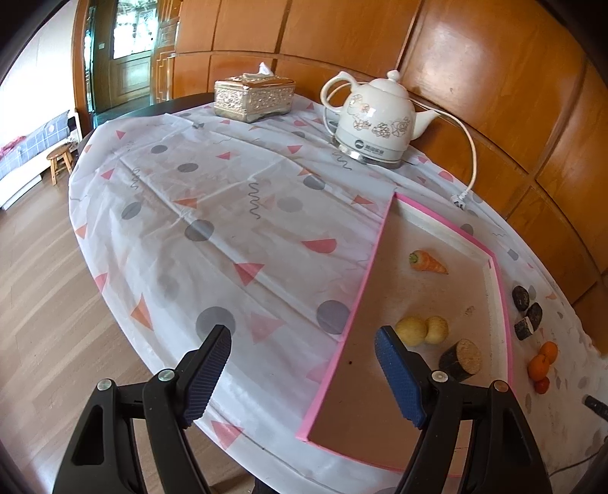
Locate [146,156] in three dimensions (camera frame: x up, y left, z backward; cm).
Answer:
(17.9, 25.6, -29.3)

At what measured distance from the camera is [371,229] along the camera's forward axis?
0.895 ft

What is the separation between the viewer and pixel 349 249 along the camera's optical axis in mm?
244

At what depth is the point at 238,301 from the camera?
0.179 m

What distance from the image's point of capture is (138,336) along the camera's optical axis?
6.43 inches

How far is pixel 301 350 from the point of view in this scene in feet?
0.542

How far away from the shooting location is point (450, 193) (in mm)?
426

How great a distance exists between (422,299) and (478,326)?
91 mm

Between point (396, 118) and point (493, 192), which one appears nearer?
point (396, 118)

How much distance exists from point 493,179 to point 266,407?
0.594m

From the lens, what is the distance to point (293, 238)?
9.30 inches

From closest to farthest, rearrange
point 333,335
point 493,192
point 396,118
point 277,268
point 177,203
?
1. point 333,335
2. point 277,268
3. point 177,203
4. point 396,118
5. point 493,192

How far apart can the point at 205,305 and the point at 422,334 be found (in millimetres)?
177

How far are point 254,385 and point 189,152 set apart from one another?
35.2cm

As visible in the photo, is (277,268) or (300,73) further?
(300,73)

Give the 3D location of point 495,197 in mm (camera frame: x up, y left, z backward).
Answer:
(158, -451, -390)

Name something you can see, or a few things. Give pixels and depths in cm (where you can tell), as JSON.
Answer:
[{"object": "small red fruit", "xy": [542, 385]}, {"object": "carrot", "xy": [428, 262], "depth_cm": 23.0}, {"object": "white electric kettle", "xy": [374, 123], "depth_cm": 34.3}, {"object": "pink-rimmed tray", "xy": [366, 281], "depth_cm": 17.9}, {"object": "silver tissue box", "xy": [254, 97], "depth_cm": 39.8}]

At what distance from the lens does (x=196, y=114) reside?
17.58 inches
